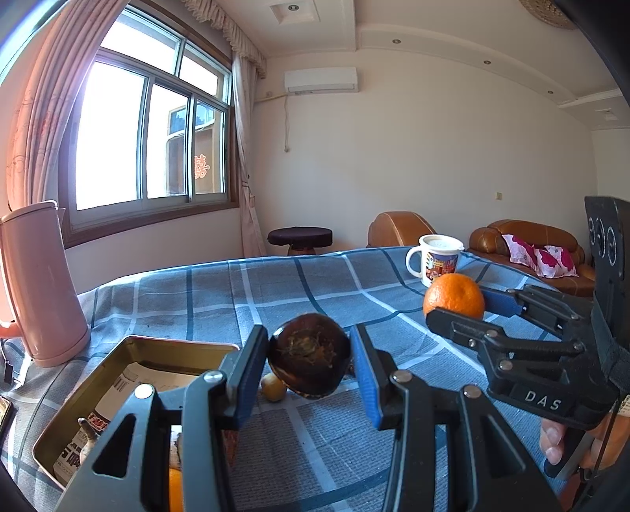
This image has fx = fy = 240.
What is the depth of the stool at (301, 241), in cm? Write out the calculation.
Real size ≈ 58.8 cm
Opposite edges: (267, 241), (332, 241)
Size in the image = 332 − 267 = 65 px
Depth = focal length × real size ÷ size in the image = 240 × 58.8 ÷ 65 = 217.1 cm
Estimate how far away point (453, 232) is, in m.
2.358
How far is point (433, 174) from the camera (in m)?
2.207
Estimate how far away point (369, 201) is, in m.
2.431
